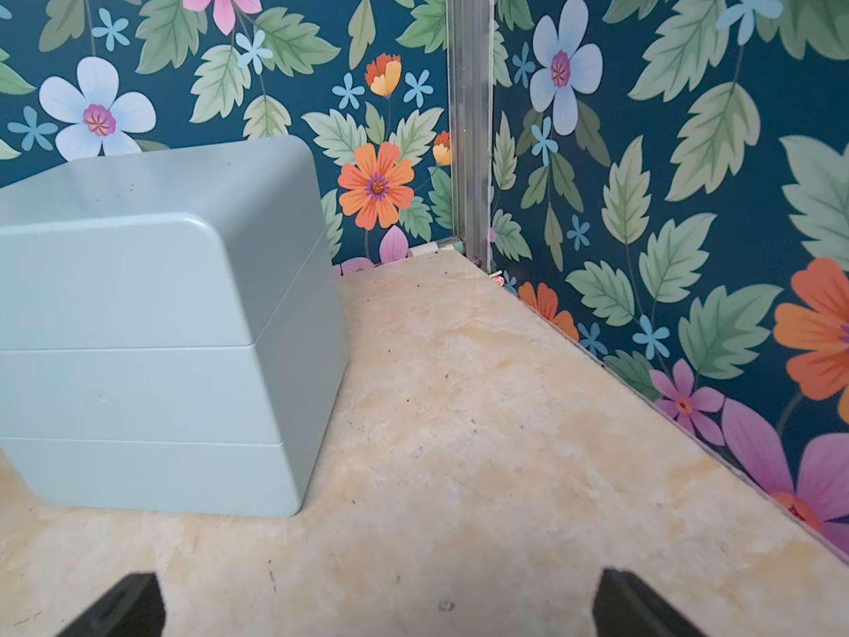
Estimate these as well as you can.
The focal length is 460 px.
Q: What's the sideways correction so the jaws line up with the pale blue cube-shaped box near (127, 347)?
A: 4.2 inches left
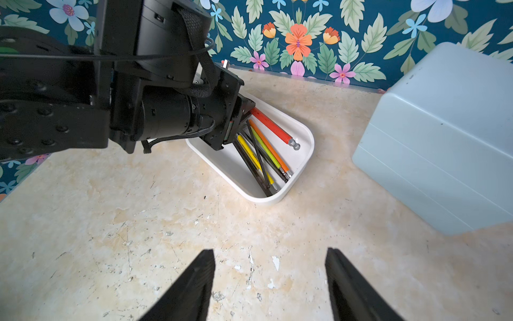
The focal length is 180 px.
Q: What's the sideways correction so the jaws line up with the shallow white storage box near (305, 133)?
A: 3.1 inches right
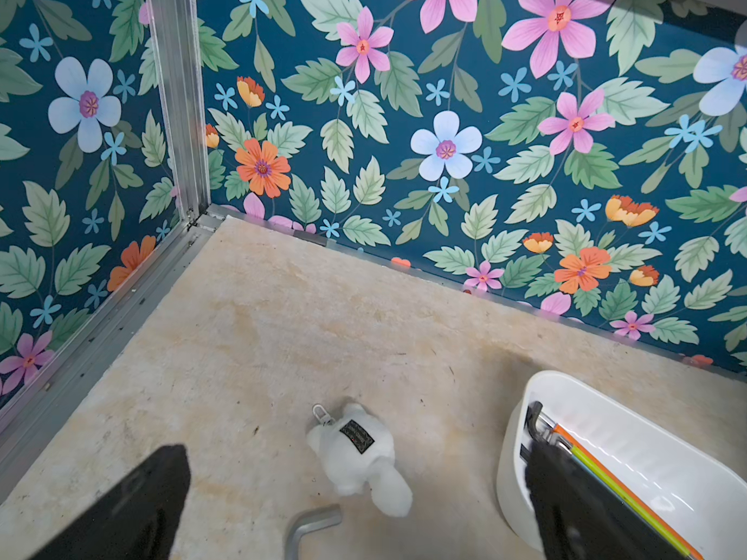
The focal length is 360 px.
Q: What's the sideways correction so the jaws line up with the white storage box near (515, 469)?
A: 5.3 inches right
